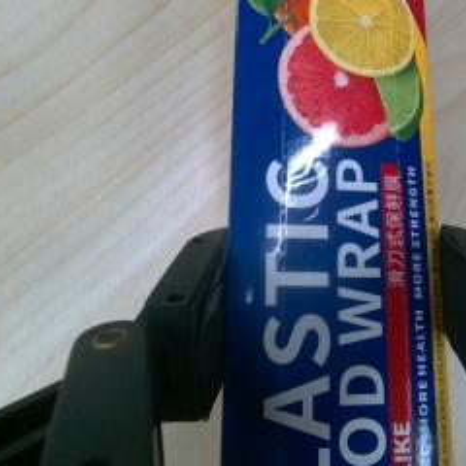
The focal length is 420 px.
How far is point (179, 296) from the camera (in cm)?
7.2
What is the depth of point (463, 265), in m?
0.081
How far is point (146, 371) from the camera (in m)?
0.060
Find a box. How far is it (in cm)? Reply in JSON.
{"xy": [336, 383], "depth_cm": 7.9}
